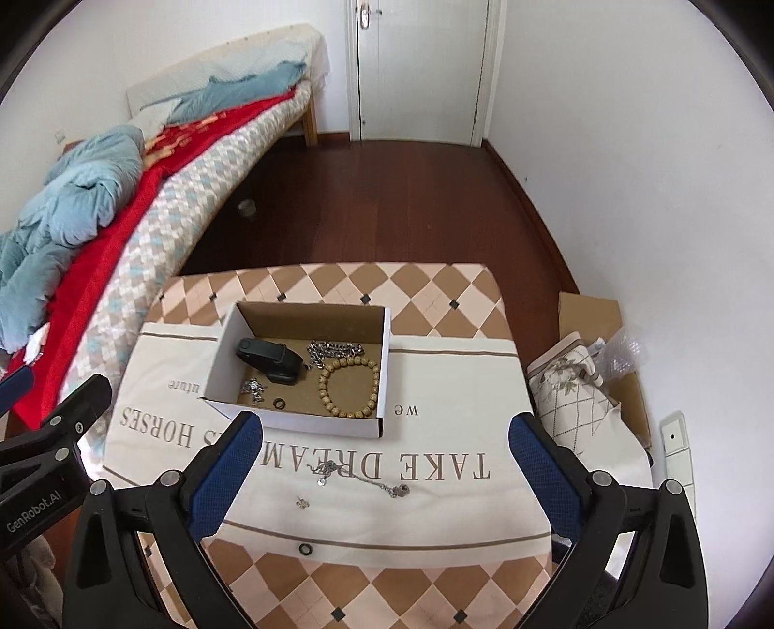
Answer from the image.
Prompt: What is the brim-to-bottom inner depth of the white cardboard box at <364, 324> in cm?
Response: 7 cm

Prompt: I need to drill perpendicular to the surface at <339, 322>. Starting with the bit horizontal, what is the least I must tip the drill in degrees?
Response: 3°

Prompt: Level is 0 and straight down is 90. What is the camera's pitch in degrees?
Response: 53°

